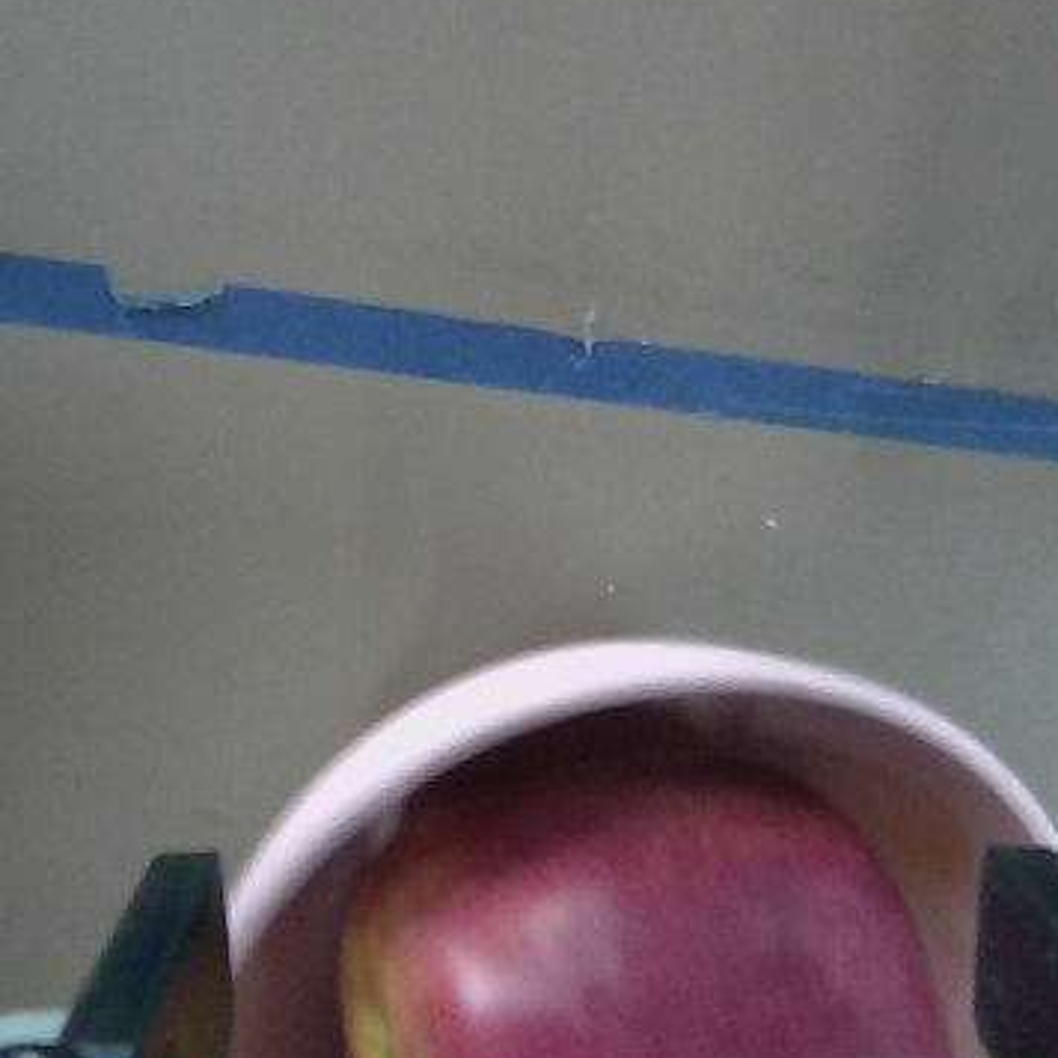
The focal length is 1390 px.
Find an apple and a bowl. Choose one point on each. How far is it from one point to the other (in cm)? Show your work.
Apple: at (643, 1023), depth ≈ 15.9 cm
Bowl: at (901, 771), depth ≈ 21.2 cm
Difference across the image ≈ 5.0 cm
Depth difference = 21.2 − 15.9 = 5.3 cm
Total distance = √(difference across the image² + depth difference²) = √(5.0² + 5.3²) = 7.3 cm
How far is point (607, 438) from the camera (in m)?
0.215
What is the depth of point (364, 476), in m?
0.210
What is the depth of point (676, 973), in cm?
16.2
